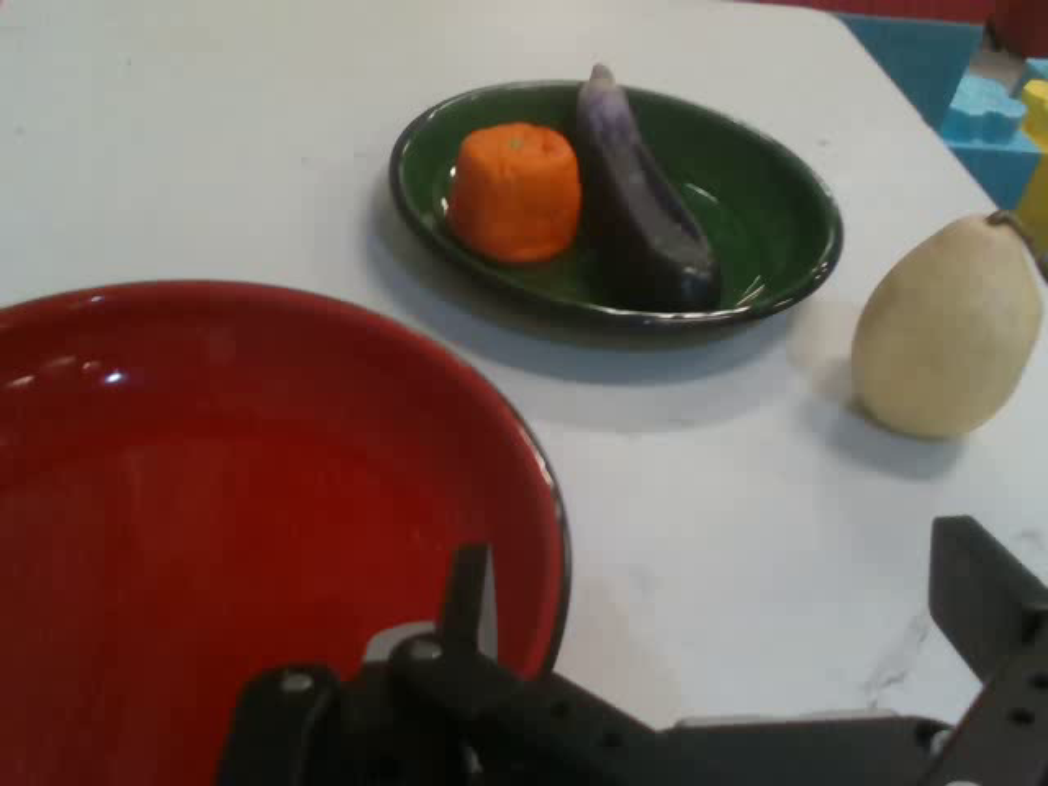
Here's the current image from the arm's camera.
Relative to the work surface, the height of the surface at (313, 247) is 0.0 centimeters.
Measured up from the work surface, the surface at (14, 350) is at 2.8 centimeters.
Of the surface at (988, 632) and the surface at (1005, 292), the surface at (988, 632) is higher.
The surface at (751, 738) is 18.1 centimeters above the work surface.
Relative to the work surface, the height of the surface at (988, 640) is 15.8 centimeters.
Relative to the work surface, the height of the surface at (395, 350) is 3.1 centimeters.
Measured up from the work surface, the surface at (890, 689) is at 0.0 centimeters.
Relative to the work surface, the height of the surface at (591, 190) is 2.3 centimeters.
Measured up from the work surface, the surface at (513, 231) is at 2.1 centimeters.
